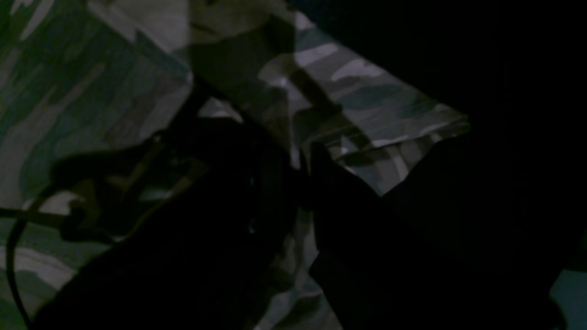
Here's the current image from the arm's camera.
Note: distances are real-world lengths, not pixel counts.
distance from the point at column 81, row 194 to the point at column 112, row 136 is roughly 27mm
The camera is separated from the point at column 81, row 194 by 100mm.
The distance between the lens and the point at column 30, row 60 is 90mm.
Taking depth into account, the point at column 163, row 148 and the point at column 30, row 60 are 54mm apart.
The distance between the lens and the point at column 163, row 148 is 108mm.
